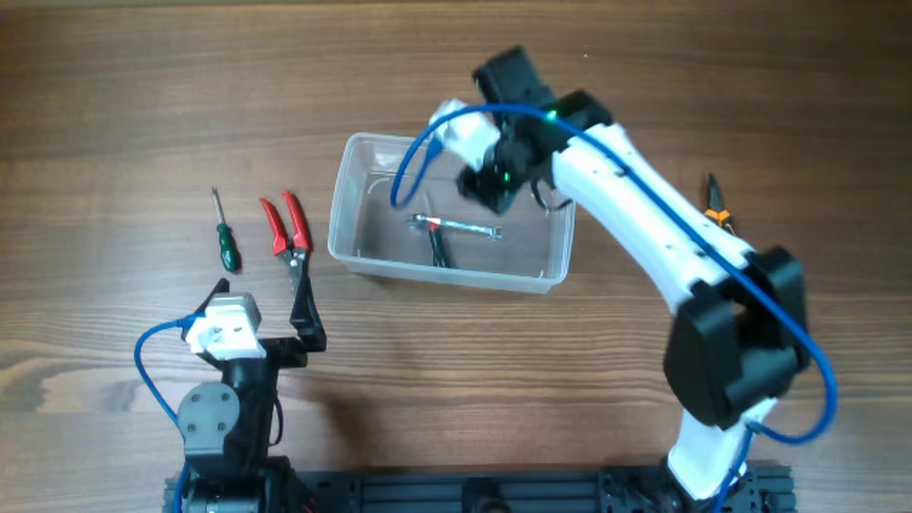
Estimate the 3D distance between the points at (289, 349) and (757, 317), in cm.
44.8
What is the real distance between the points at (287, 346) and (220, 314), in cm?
12.6
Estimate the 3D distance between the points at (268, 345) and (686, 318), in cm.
42.5
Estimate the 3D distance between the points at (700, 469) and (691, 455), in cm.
1.6
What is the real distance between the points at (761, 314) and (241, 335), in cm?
50.1
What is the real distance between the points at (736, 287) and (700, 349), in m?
0.064
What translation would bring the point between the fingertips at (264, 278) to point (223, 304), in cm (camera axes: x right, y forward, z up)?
-4.8, -0.1, -3.0
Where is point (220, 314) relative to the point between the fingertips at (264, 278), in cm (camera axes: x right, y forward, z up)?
-5.1, -0.2, -4.1
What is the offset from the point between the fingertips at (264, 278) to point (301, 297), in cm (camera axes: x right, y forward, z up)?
5.3, -4.2, -1.9
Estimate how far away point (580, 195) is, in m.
0.575
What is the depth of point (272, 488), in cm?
63.8
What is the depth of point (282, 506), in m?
0.691
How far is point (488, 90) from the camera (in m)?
0.659
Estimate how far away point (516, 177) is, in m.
0.708
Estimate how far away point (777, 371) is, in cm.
49.0
